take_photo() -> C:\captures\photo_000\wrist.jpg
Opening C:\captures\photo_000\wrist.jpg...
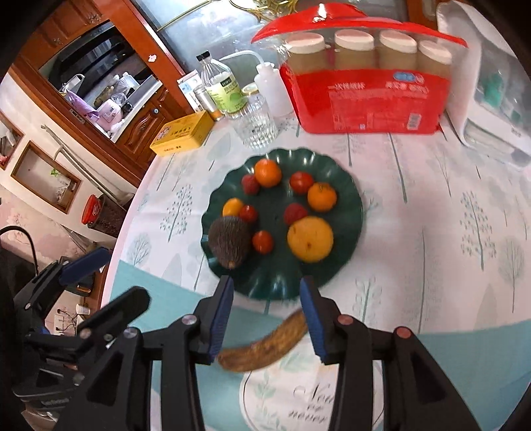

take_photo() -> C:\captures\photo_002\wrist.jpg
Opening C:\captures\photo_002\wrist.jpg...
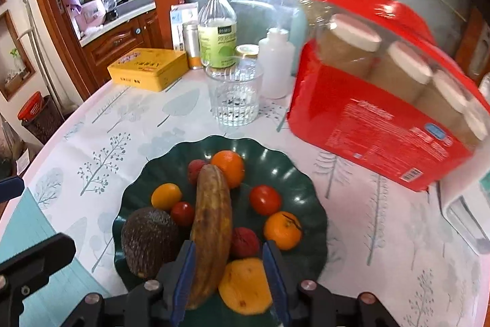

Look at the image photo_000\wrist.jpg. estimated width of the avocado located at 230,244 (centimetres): 5.9
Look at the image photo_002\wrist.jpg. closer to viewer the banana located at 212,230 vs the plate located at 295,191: banana
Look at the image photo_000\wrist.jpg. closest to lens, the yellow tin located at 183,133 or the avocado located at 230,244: avocado
